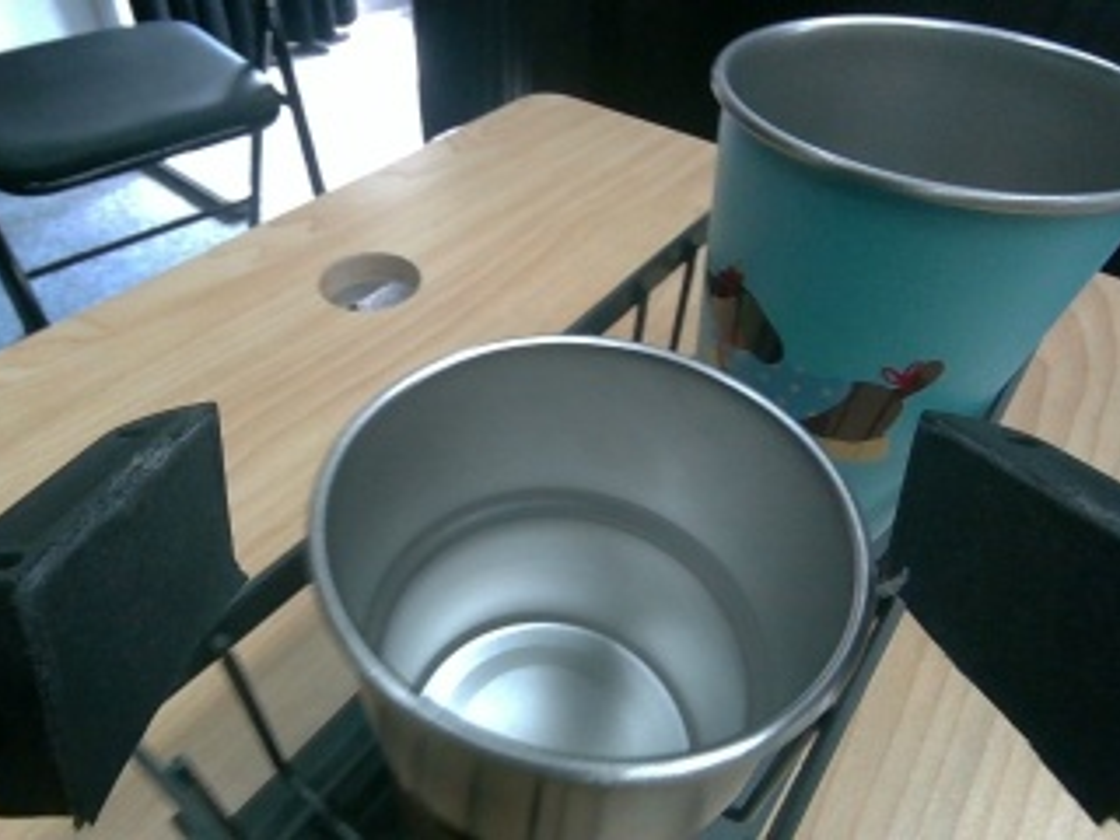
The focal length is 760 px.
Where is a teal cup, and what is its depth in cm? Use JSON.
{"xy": [950, 155], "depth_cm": 17.7}
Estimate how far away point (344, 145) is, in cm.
182.6
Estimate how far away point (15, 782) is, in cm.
6.6
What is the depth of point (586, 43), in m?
1.465
